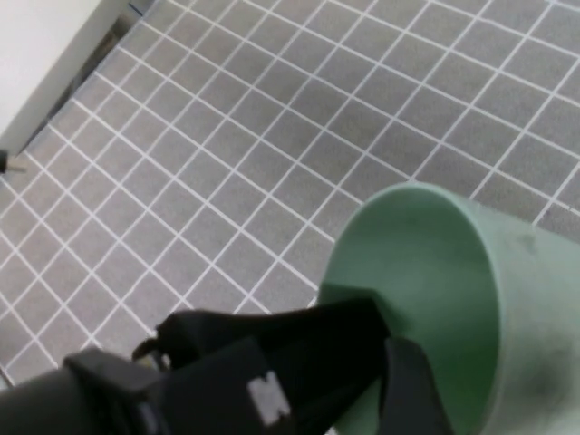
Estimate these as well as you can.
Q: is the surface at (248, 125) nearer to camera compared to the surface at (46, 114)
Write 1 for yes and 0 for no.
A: 1
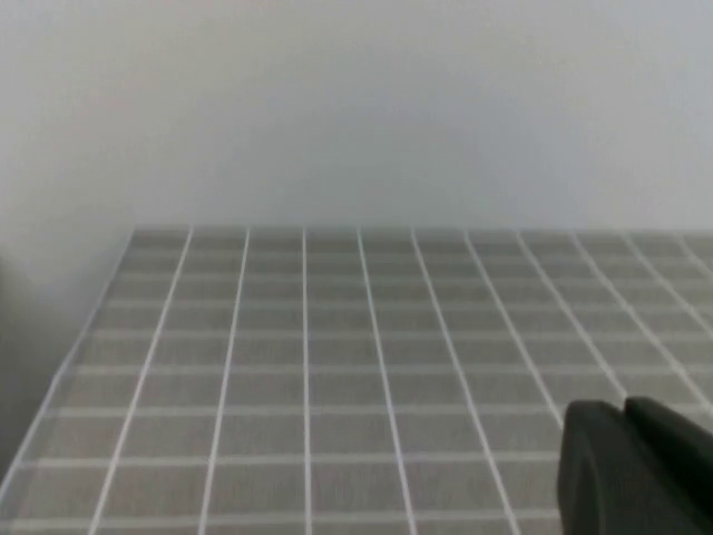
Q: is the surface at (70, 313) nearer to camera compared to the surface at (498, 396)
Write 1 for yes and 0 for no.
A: 0
